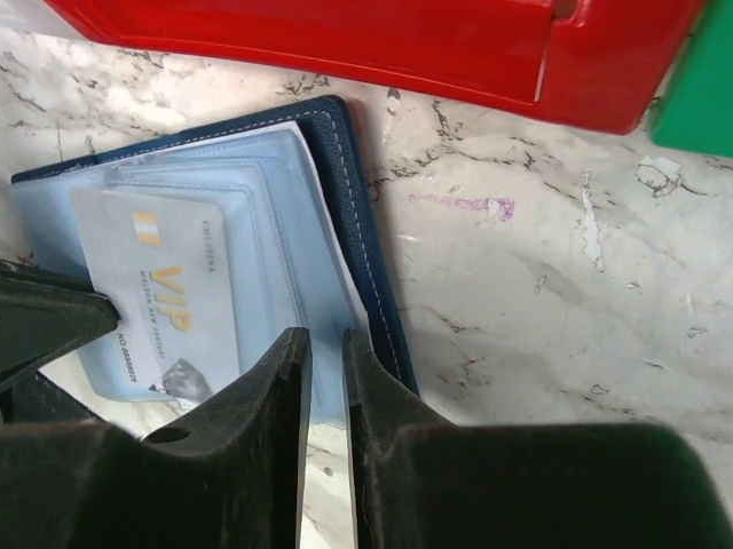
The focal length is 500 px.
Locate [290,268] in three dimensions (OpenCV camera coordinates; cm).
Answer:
(-2.2, -0.2, 14.5)

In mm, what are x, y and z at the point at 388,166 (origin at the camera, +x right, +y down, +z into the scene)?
(6, -28, 131)

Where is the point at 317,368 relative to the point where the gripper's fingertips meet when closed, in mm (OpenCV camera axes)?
(-3, 11, 10)

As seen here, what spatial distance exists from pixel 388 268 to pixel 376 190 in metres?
0.023

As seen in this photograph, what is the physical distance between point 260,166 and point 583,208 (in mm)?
83

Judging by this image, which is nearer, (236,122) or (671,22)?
(671,22)

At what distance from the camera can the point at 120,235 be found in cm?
16.0

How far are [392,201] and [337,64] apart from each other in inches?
1.90

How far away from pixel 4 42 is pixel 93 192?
7.5cm

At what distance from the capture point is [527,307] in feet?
0.427

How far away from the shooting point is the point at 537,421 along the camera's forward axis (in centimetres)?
14.2

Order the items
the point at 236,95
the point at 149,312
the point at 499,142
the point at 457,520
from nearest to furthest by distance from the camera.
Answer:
the point at 457,520, the point at 499,142, the point at 236,95, the point at 149,312

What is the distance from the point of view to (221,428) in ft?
0.246

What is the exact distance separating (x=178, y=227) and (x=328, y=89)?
2.52 inches

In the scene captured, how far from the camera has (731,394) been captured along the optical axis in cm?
11.8

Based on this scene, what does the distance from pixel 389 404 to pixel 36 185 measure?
165mm

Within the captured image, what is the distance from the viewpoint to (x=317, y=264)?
0.141 meters

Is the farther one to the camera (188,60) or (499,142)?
(188,60)

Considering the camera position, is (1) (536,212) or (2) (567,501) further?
(1) (536,212)

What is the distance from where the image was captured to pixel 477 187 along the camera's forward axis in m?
0.123

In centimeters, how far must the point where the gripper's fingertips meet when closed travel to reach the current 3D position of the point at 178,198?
6.3

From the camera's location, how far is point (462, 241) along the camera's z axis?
131mm

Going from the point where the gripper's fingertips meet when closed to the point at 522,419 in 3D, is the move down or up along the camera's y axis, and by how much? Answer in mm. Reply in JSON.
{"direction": "down", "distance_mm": 22}

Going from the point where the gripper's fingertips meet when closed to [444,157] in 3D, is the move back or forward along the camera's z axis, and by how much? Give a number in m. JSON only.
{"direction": "back", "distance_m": 0.025}

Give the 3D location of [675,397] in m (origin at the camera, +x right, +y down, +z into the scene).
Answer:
(0.075, 0.030, 0.123)

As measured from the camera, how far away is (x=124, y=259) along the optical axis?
0.539ft

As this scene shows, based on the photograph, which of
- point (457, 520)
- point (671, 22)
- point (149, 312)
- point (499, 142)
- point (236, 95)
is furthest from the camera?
point (149, 312)
